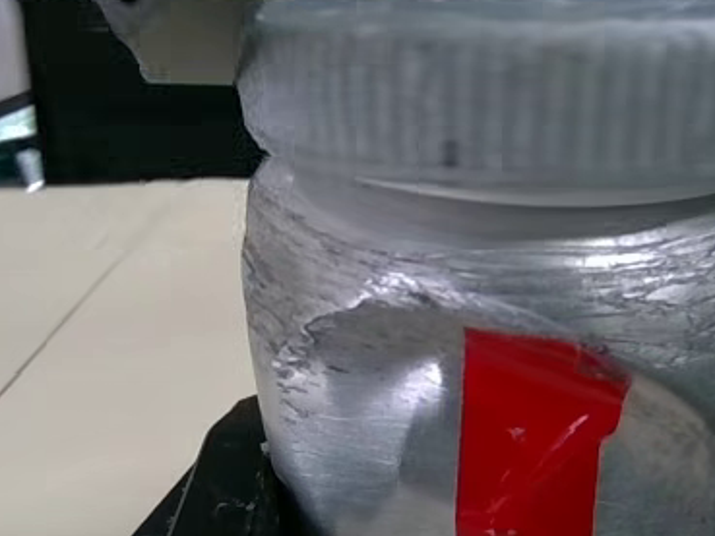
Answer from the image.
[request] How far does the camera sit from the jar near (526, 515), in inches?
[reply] ~2.2 inches
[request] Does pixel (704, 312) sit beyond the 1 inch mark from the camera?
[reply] Yes
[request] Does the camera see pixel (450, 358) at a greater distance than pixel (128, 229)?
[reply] No
